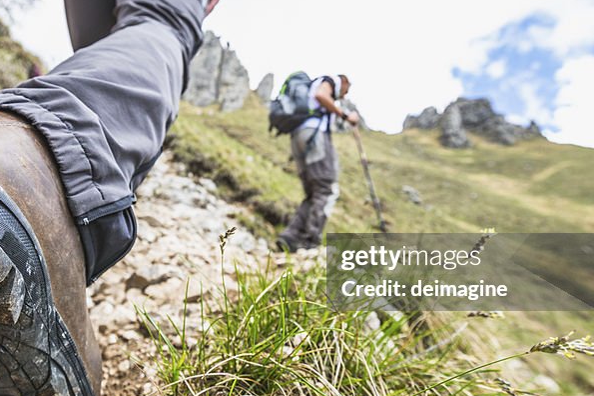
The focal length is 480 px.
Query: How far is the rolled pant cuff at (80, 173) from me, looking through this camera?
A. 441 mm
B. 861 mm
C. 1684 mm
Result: A
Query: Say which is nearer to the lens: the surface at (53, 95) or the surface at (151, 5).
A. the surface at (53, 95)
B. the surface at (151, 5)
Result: A
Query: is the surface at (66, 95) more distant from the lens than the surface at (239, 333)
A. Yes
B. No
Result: B
